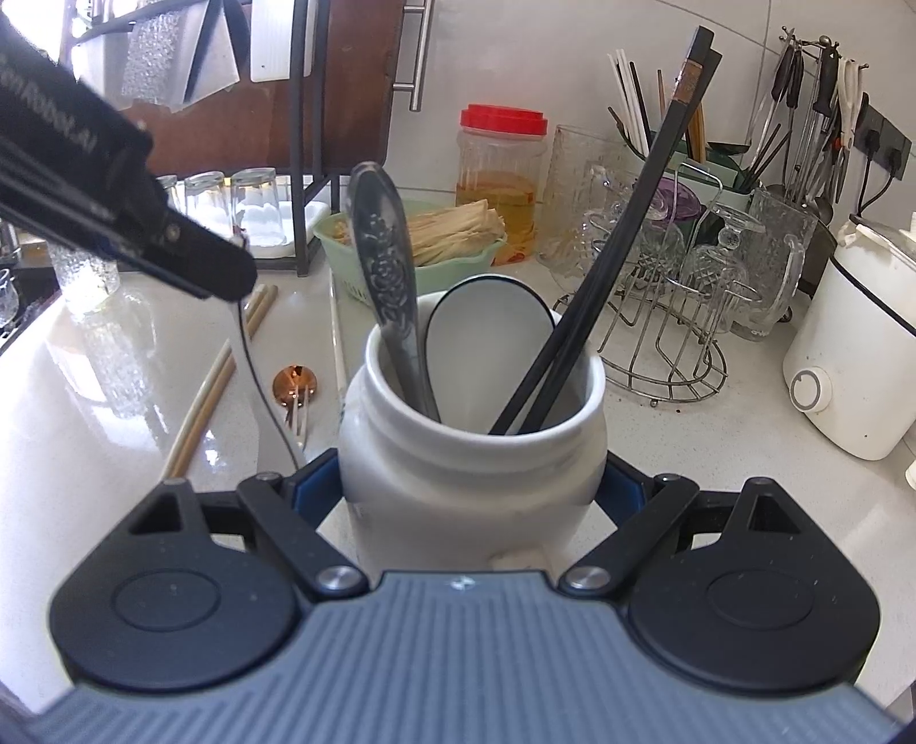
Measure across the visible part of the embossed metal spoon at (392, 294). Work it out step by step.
Physical span ≈ 1.1 cm
Edges: (371, 299), (416, 289)
Span in the image = sqrt((416 - 371)^2 + (299 - 289)^2) = 46 px
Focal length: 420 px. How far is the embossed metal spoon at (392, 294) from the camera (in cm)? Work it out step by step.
Distance = focal length * physical span / span in the image = 420 * 1.1 / 46 = 10.0 cm
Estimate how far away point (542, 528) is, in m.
0.090
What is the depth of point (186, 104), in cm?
30.3
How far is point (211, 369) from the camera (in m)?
0.272
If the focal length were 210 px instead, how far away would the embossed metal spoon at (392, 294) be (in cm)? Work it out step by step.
Distance = focal length * physical span / span in the image = 210 * 1.1 / 46 = 5.0 cm
